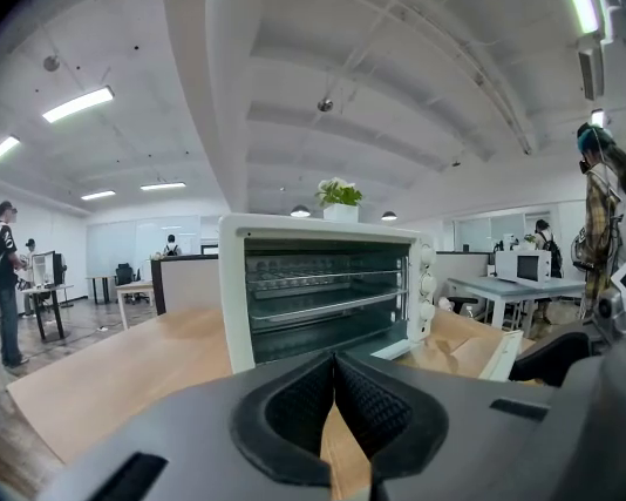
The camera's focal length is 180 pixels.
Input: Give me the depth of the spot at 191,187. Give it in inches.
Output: It's about 172.0 inches away.
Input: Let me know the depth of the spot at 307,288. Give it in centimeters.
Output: Roughly 45.8 centimeters.
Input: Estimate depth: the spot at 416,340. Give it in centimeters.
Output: It's roughly 32.0 centimeters from the lens.
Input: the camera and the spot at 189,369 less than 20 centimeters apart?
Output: no
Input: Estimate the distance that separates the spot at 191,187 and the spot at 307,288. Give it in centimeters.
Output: I get 547.8 centimeters.
